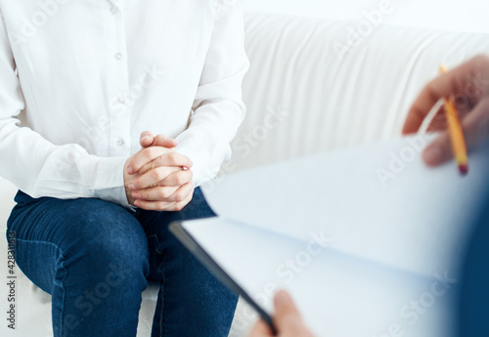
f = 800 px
Question: Find the depth of the yellow pencil at (456, 133). [cm] Number only.
Answer: 75.2

